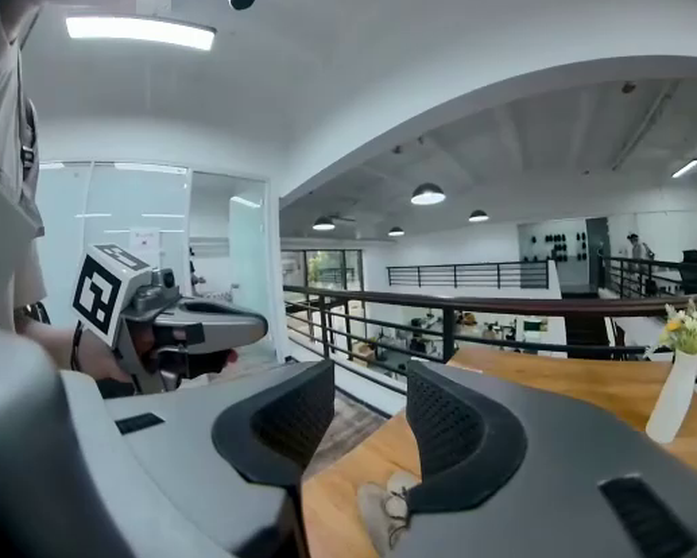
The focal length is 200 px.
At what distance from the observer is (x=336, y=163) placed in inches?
68.61

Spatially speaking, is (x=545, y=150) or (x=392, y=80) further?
(x=545, y=150)

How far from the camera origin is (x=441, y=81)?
0.88m

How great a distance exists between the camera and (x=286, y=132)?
99.87 inches

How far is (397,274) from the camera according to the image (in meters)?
8.26

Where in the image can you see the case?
(383, 515)

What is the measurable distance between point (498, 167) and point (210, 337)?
6264 millimetres

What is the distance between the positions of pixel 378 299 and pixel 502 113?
12.456ft

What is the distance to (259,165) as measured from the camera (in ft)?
7.78

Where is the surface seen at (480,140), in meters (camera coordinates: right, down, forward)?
(2.613, -2.792, 3.054)

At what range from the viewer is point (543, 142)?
256.7cm

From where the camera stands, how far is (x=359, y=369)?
1.95 meters

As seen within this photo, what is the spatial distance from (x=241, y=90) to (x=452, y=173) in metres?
4.91

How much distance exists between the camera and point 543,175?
373.6cm

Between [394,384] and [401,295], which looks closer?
[401,295]

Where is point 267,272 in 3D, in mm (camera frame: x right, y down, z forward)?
(-1025, -67, 2548)

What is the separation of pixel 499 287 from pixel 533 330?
1966mm
